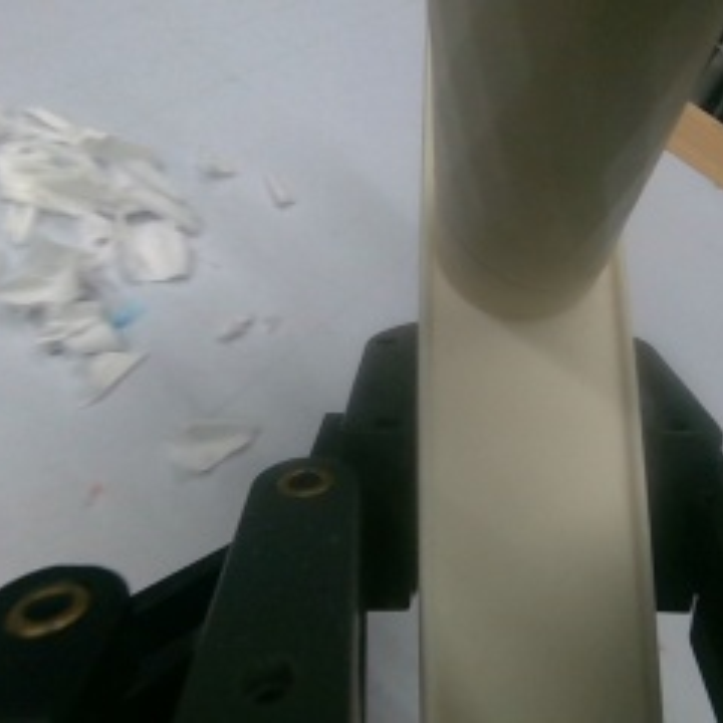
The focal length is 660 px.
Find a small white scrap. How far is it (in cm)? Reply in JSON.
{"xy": [209, 441], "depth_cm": 20.0}
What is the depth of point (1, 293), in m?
0.207
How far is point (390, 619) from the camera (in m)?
0.187
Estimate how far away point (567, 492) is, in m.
0.077
